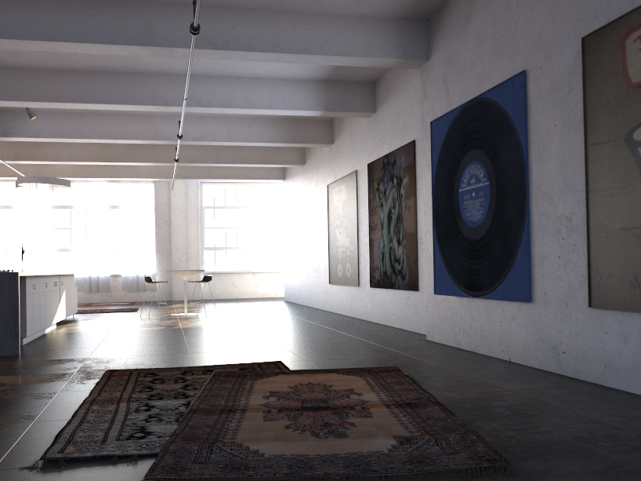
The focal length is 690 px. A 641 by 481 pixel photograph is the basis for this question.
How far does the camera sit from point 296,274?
18.4 metres

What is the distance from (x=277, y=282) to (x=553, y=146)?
17273 mm

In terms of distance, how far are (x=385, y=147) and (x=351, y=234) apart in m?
2.46

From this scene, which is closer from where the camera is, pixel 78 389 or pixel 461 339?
pixel 78 389

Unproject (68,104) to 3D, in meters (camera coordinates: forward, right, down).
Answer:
(10.53, -3.80, -2.04)

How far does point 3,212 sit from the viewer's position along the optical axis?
20891mm

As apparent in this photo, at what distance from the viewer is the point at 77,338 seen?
986 cm

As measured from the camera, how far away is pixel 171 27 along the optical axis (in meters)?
7.95

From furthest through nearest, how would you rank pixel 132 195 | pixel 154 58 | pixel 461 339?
1. pixel 132 195
2. pixel 154 58
3. pixel 461 339

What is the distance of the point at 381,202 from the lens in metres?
11.2

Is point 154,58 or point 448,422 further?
point 154,58

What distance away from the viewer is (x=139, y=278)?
21.4 meters

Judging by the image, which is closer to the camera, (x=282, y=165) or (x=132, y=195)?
(x=282, y=165)

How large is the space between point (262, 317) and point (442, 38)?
6.94 meters

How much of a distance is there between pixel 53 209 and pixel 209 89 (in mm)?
12197

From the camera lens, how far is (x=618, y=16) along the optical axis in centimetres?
506

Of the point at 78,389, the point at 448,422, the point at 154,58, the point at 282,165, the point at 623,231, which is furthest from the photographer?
the point at 282,165

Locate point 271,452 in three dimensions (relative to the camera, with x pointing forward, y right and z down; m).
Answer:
(3.41, -0.24, 1.05)

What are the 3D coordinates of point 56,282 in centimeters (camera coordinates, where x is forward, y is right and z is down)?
(1169, -444, 70)

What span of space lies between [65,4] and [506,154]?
503 centimetres

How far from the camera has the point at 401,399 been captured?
4.73 m

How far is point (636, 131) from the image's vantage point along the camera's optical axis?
4.85m

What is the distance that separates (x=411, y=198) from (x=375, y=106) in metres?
2.30
